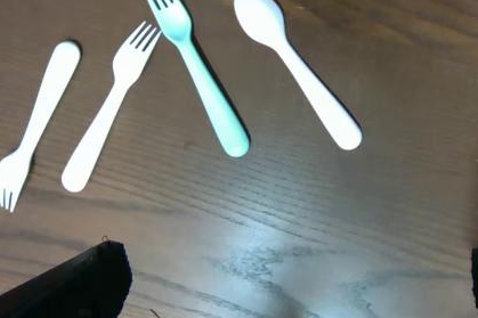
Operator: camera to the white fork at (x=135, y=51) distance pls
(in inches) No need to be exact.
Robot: 12 in
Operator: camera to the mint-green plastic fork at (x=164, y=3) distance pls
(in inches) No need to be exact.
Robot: 12 in
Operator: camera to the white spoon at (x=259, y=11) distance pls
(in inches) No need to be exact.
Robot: 12 in
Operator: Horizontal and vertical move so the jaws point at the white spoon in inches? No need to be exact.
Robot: left by 1 in and up by 1 in
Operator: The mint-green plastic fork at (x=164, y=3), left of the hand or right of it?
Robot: left
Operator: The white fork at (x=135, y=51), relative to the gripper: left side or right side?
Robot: left
